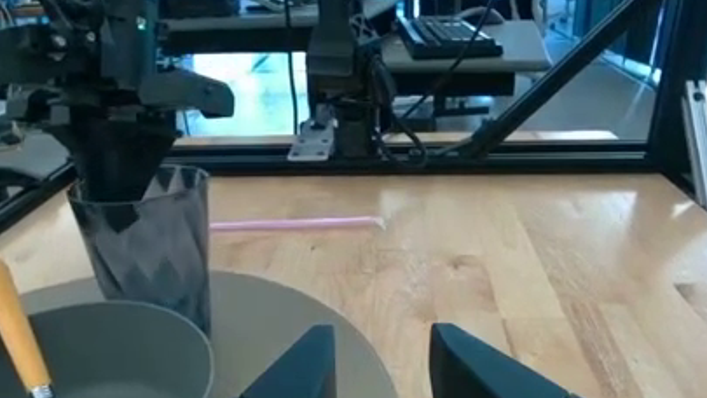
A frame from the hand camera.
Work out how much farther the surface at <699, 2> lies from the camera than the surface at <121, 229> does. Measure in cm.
30.8 cm, approximately.
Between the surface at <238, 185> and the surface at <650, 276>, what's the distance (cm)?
I get 47.6 cm.
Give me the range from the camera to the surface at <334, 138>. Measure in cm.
Close to 74.6 cm.
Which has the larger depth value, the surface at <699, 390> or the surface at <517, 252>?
the surface at <517, 252>
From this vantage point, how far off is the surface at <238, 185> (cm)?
Close to 73.1 cm.
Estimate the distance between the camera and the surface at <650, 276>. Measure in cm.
The depth is 49.4 cm.
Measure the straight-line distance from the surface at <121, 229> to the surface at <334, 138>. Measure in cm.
About 42.7 cm, straight-line.
